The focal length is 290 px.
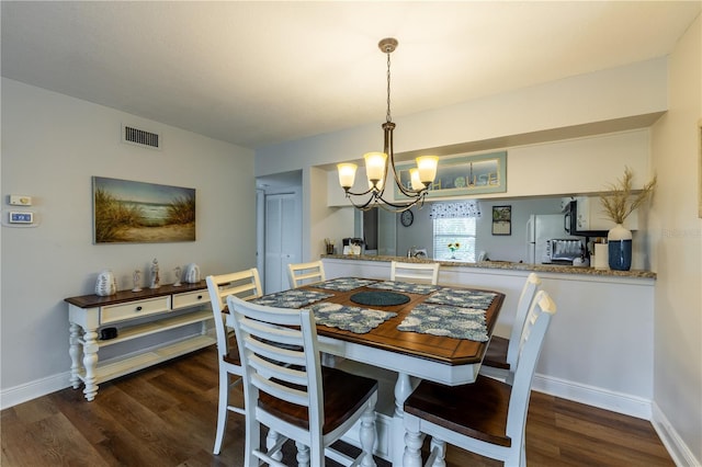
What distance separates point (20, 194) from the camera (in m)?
2.25

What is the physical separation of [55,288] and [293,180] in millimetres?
2825

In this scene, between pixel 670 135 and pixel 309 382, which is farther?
pixel 670 135

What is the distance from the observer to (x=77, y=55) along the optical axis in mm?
1920

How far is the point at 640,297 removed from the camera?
2.11 m

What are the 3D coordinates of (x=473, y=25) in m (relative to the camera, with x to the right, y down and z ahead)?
(0.68, -1.16, 1.64)

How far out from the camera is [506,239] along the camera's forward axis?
507 cm

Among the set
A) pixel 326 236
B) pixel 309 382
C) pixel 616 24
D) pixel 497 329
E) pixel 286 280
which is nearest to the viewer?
pixel 309 382

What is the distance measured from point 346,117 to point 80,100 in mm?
2319

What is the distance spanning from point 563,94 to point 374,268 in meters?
2.23

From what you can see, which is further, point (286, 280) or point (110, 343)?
point (286, 280)

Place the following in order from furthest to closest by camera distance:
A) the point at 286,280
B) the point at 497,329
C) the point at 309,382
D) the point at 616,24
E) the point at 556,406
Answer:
the point at 286,280 → the point at 497,329 → the point at 556,406 → the point at 616,24 → the point at 309,382

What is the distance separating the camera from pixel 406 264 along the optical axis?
104 inches

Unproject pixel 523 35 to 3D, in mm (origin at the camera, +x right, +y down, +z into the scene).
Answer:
(1003, -1150, 1707)

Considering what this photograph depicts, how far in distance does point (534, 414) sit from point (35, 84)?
4505 millimetres

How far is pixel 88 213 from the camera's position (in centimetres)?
259

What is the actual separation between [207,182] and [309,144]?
51.4 inches

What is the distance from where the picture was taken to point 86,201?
8.45 feet

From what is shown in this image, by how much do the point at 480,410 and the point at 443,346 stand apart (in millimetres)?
366

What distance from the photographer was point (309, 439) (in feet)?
3.90

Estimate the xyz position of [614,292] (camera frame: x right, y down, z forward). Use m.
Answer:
(1.95, 0.43, 2.18)

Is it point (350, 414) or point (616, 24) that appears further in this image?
point (616, 24)

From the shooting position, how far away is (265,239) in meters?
5.11
